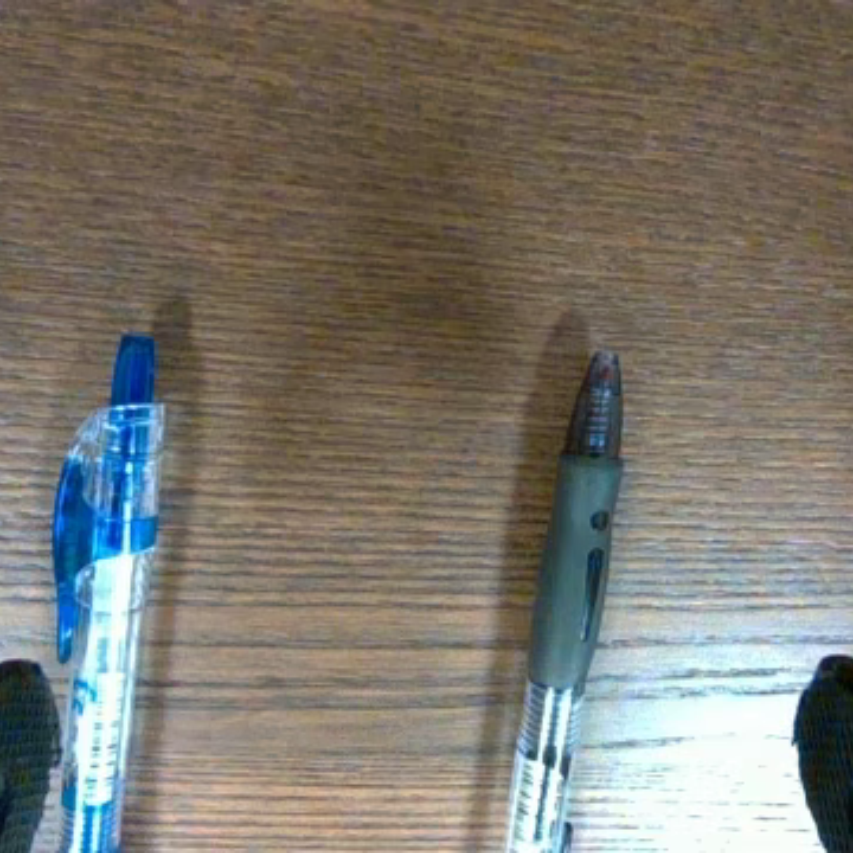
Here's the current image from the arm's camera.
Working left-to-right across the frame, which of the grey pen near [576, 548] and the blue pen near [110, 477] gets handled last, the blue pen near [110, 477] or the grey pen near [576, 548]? The grey pen.
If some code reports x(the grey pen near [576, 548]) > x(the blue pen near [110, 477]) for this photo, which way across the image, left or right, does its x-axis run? Right.
